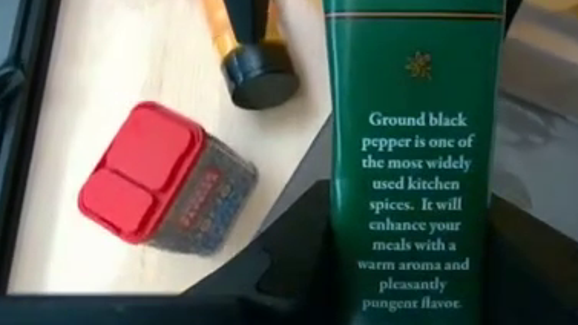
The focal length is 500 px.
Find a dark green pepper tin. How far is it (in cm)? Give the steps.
Position in the image: (414, 132)
Opposite edges: (331, 167), (489, 167)
Apparent size = 489 − 331 = 158 px
Real size ≈ 2.6 cm
Depth = focal length × real size ÷ apparent size = 500 × 2.6 ÷ 158 = 8.2 cm
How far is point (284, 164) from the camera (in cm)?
32.0
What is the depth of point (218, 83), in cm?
35.2
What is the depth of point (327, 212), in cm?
8.8
